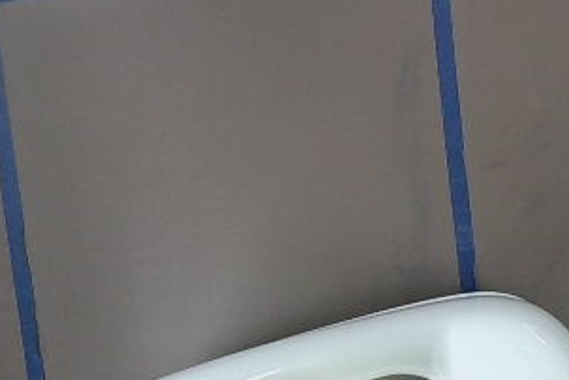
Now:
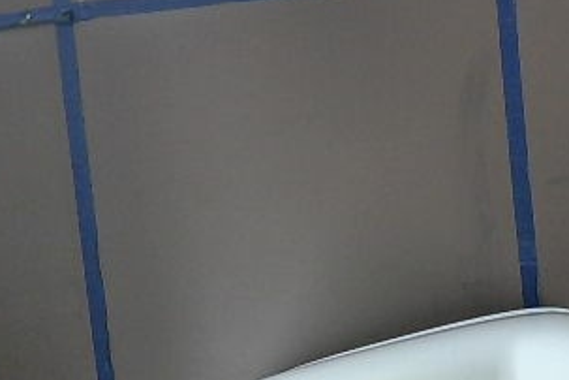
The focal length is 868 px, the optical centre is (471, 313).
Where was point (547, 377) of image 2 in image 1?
[480, 359]
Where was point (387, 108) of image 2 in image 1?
[321, 92]
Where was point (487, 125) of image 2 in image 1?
[422, 110]
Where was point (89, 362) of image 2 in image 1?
[17, 353]
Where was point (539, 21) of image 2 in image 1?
[473, 6]
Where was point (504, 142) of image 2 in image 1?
[439, 127]
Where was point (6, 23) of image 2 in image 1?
out of view
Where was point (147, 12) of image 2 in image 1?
out of view
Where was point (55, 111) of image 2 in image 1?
out of view
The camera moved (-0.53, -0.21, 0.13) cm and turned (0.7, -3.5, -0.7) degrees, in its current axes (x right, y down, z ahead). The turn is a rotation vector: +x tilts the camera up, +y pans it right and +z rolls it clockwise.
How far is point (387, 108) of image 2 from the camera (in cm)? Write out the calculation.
Match in image 1: (321, 92)
Lens distortion: small
With the camera's turn undone = (321, 92) rotated by (-0.7, 3.5, 0.7) degrees = (378, 104)
Disparity in x = 378 - 387 = -9 px, too small to triangulate
Estimated depth ≈ 47.3 cm
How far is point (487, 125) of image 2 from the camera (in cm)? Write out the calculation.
Match in image 1: (422, 110)
Lens distortion: small
With the camera's turn undone = (422, 110) rotated by (-0.7, 3.5, 0.7) degrees = (478, 121)
Disparity in x = 478 - 487 = -9 px, too small to triangulate
Estimated depth ≈ 47.1 cm
